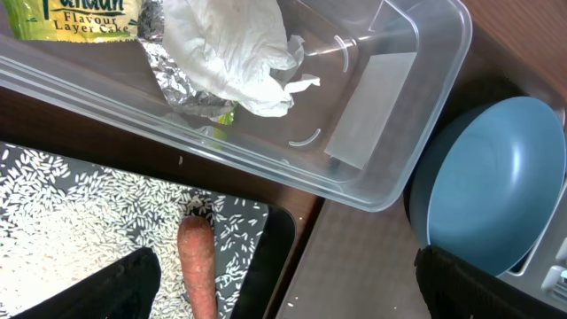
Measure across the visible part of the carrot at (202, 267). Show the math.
Real size ~ 2.4 cm
Endpoints: (182, 268), (214, 267)
Size in pixels = sqrt((214 - 182)**2 + (268 - 267)**2) = 32 px
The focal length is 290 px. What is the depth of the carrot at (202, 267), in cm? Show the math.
Depth = focal length * real size / size in pixels = 290 * 2.4 / 32 = 21.8 cm
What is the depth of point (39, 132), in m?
0.187
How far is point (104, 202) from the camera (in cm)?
20.7
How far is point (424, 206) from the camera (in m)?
0.266
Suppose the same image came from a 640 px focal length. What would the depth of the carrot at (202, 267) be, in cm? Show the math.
Depth = focal length * real size / size in pixels = 640 * 2.4 / 32 = 48.0 cm
